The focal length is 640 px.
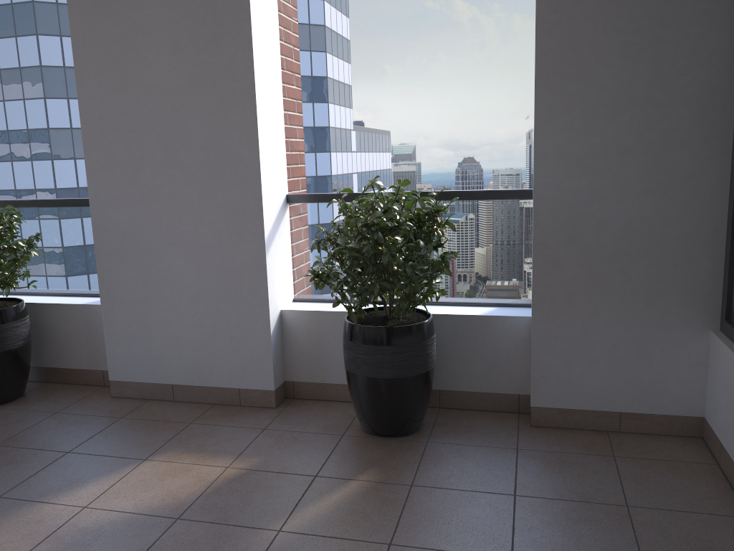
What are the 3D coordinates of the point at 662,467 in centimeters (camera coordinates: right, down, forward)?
(121, 78, 259)

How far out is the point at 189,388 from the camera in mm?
3462

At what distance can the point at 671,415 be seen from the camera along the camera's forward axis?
2857mm

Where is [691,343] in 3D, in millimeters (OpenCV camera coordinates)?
(1419, 296, 2780)

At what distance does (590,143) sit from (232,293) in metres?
1.87

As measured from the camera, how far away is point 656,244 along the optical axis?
2.74 metres

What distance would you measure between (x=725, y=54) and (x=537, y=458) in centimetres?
182

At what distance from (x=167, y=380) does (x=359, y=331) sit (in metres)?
1.28

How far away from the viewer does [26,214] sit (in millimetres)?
3931

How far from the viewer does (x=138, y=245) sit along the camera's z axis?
338 cm

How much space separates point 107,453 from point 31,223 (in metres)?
1.78

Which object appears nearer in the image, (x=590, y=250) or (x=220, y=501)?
(x=220, y=501)

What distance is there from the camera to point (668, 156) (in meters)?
2.67

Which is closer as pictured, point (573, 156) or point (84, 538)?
point (84, 538)

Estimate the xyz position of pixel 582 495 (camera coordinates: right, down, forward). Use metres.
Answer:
(0.81, 0.83, 2.41)

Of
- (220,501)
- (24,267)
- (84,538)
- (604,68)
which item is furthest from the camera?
(24,267)

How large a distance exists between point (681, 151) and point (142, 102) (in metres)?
2.54

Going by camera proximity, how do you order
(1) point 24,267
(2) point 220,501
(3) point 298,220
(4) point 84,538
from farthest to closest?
(1) point 24,267
(3) point 298,220
(2) point 220,501
(4) point 84,538

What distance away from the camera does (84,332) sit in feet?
12.3

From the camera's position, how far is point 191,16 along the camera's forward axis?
10.1ft

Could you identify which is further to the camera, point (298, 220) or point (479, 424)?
point (298, 220)

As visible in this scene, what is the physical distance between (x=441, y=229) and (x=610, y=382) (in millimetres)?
1041

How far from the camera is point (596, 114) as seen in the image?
2706mm
